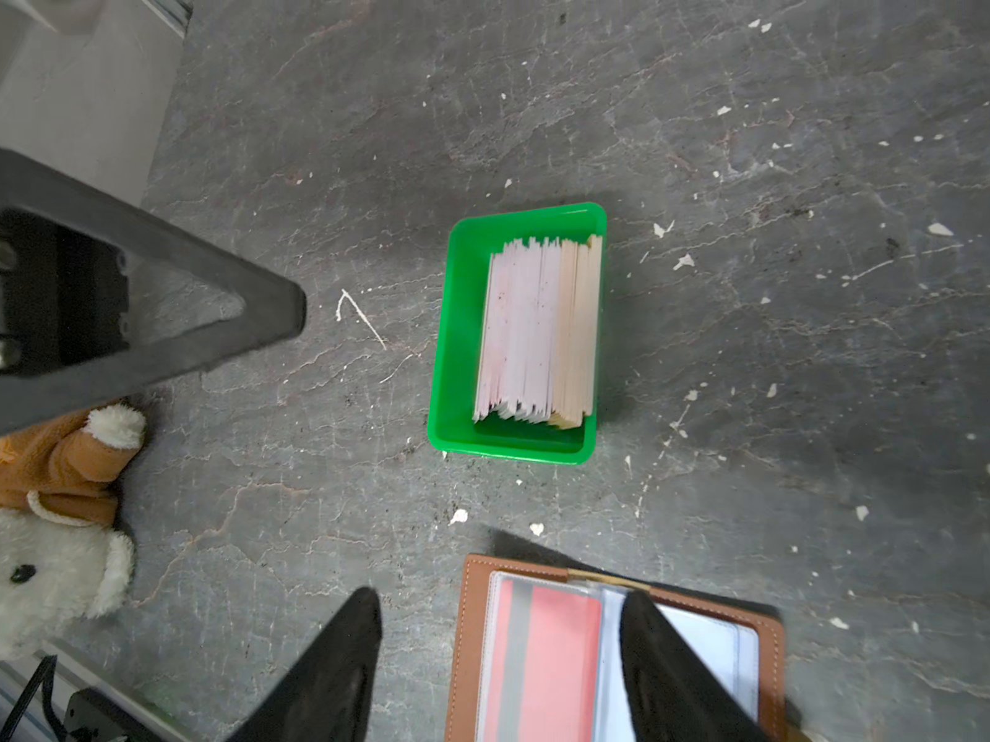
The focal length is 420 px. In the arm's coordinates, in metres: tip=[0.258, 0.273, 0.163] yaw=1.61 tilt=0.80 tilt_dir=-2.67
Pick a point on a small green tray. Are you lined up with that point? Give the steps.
Small green tray: at (503, 439)
Spot straight below the gripper: (604, 533)
Gap right in the image ≈ -0.046 m
Gap up in the image ≈ 0.048 m
Image right, in the arm's axes = (cos(yaw), sin(yaw)) = (cos(1.61), sin(1.61)) = (-0.039, 0.999)
Image up, in the arm's axes = (-sin(yaw), cos(yaw)) = (-0.999, -0.039)
Move = gap right × image right + gap up × image up = -0.046 × (-0.039, 0.999) + 0.048 × (-0.999, -0.039) = (-0.046, -0.048) m
New position = tip + move = (0.258, 0.273) + (-0.046, -0.048) = (0.212, 0.225) m
Distance to move = √((-0.046)² + (-0.048)²) = 0.066 m
Lined up (within 0.02 m)? 0.066 ≥ 0.02, so no
